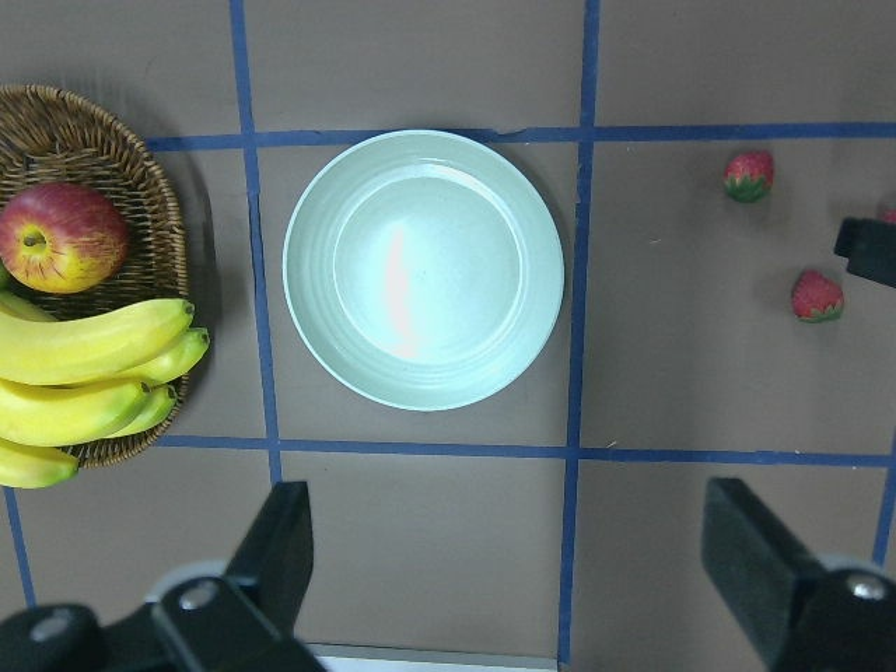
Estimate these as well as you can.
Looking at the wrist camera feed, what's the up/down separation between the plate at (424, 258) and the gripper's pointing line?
Up 1.1 inches.
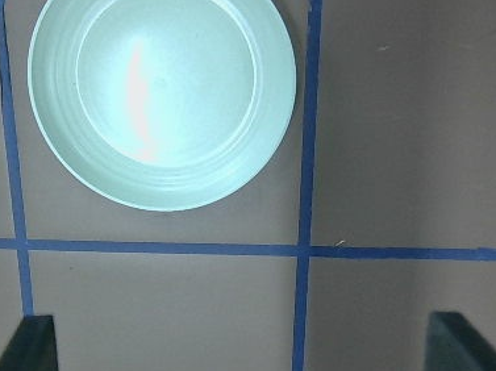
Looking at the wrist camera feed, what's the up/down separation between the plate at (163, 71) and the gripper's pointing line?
Up 2.0 inches.
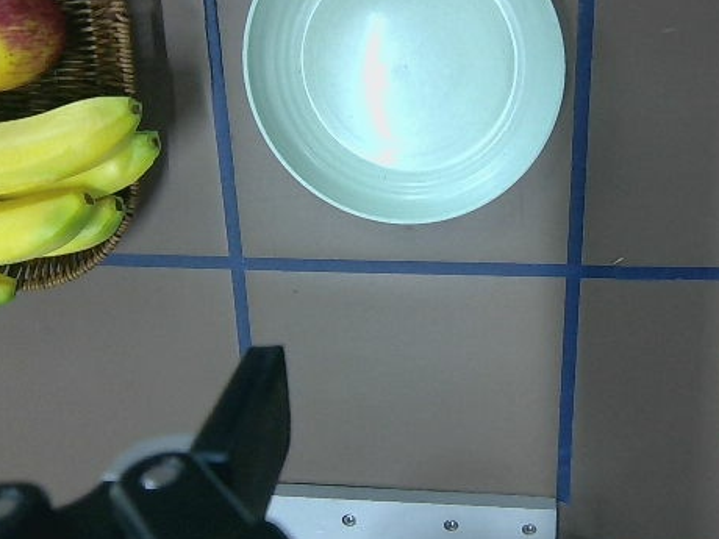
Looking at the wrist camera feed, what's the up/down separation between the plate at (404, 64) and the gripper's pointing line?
Up 1.9 inches.
